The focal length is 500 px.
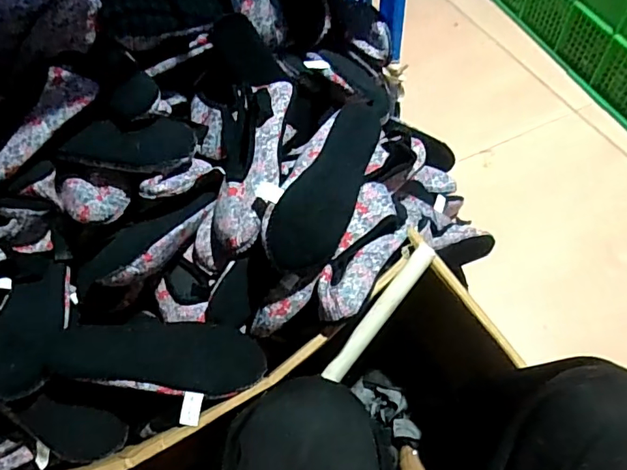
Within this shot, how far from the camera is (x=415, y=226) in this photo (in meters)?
0.692

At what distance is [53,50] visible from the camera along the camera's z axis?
720mm

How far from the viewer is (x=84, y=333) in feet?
2.040

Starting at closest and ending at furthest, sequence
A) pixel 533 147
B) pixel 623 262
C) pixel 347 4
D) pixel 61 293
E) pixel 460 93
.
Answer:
pixel 61 293 < pixel 347 4 < pixel 623 262 < pixel 533 147 < pixel 460 93

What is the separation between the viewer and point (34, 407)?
646 mm

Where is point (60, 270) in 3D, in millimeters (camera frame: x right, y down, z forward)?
(-365, 51, 725)

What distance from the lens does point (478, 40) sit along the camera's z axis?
145.2 centimetres

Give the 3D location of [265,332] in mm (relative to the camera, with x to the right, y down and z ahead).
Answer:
(-62, 127, 649)

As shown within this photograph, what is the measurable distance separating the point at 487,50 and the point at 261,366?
119.9 cm

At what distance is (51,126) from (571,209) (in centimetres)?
95.8

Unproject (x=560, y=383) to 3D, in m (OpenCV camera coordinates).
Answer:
(0.197, 0.118, 0.400)

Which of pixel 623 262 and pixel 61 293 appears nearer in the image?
pixel 61 293

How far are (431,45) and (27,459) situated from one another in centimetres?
133.7

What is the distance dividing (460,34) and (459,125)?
393mm

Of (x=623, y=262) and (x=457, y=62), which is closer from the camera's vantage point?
(x=623, y=262)

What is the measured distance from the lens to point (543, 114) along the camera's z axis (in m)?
1.240

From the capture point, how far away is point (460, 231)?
0.822 m

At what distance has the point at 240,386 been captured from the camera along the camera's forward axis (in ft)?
1.926

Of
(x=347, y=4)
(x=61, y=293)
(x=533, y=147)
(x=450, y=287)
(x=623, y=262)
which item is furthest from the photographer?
(x=533, y=147)

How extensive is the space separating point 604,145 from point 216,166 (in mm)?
941

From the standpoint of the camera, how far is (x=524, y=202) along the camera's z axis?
1062mm

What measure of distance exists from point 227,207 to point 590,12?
3.675 feet

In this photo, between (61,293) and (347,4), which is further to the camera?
(347,4)
